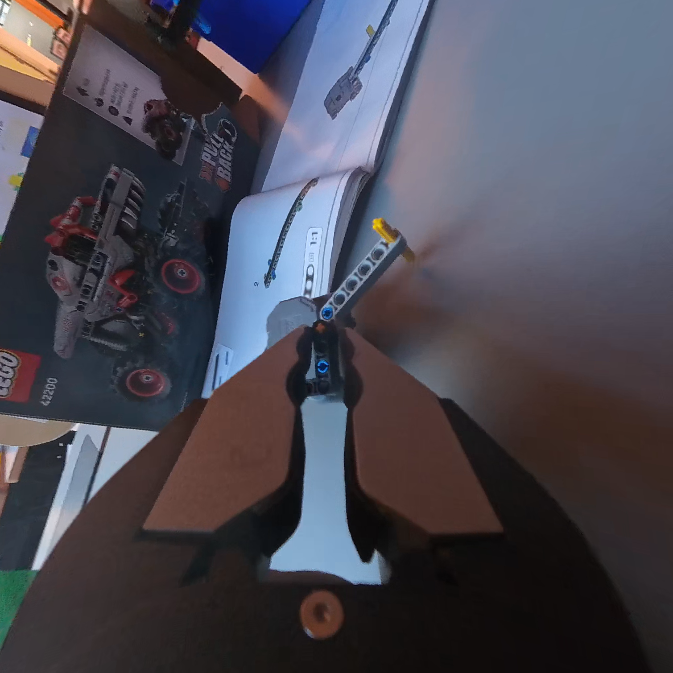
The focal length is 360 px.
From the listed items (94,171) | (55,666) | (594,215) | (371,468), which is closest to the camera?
(55,666)

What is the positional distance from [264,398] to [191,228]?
0.240 m

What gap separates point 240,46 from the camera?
0.373 metres

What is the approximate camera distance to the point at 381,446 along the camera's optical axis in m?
0.080

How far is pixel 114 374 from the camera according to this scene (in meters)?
0.242

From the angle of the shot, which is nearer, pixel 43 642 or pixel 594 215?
pixel 43 642

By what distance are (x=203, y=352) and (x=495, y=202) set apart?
231 mm

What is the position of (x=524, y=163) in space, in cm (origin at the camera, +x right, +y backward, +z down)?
(7.3, -15.0, -6.7)

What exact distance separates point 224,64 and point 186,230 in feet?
1.114

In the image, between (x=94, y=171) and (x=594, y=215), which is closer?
(x=594, y=215)

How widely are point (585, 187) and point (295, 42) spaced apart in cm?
33.4

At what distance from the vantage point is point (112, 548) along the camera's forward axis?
57 millimetres

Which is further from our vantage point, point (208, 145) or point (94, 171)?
point (208, 145)

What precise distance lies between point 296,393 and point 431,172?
13.7 centimetres

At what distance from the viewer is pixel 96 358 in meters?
0.235

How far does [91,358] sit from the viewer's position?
0.766 feet

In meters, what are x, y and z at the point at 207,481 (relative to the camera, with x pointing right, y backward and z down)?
(-0.026, -0.070, 0.030)

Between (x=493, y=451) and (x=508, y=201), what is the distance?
0.362ft

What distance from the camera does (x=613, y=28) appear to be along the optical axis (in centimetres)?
14.2

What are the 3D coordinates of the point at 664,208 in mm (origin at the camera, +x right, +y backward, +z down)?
(97, -113, -37)

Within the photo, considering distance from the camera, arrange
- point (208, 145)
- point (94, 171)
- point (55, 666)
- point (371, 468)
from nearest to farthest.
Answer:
point (55, 666), point (371, 468), point (94, 171), point (208, 145)

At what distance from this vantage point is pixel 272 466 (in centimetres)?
7.4

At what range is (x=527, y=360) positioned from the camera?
0.126m
